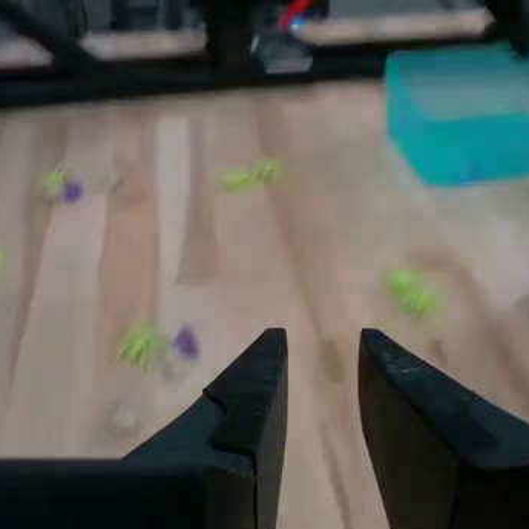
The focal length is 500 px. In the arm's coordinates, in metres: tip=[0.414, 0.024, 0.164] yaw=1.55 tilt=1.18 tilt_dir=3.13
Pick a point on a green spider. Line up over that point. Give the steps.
Green spider: at (140, 350)
Spot straight below the gripper: below the image
Error right in the image ~ -0.105 m
Error up in the image ~ 0.127 m
Image right, in the arm's axes = (cos(yaw), sin(yaw)) = (cos(1.55), sin(1.55)) = (0.021, 1.000)
Image up, in the arm's axes = (-sin(yaw), cos(yaw)) = (-1.000, 0.021)
Move = error right * image right + error up * image up = -0.105 * (0.021, 1.000) + 0.127 * (-1.000, 0.021) = (-0.129, -0.102) m
New position = tip + move = (0.414, 0.024) + (-0.129, -0.102) = (0.285, -0.078) m
Length of the move = sqrt((-0.129)**2 + (-0.102)**2) = 0.164 m
Lined up before moving (within 0.02 m)? 0.164 >= 0.02, so no
